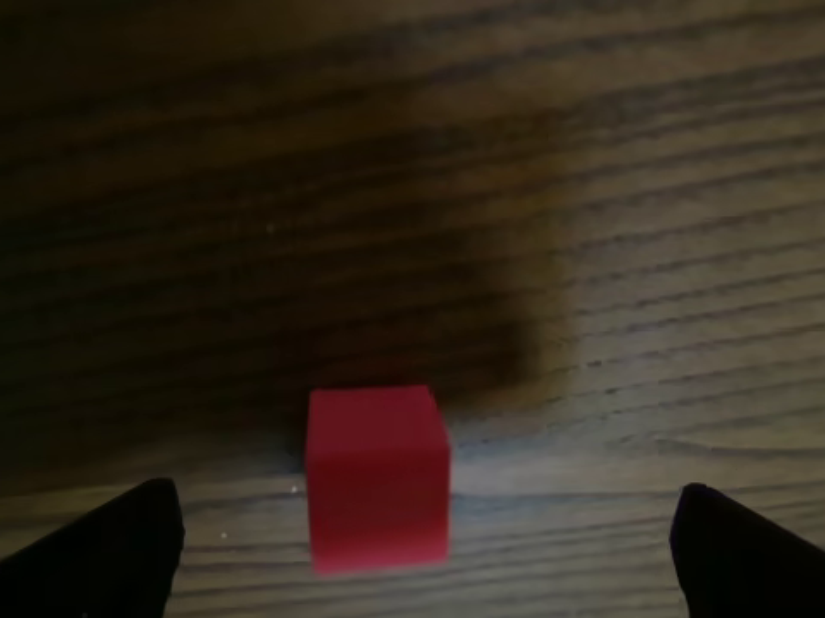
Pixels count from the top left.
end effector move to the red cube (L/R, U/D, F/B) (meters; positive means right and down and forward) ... (-0.007, -0.010, 0.006)
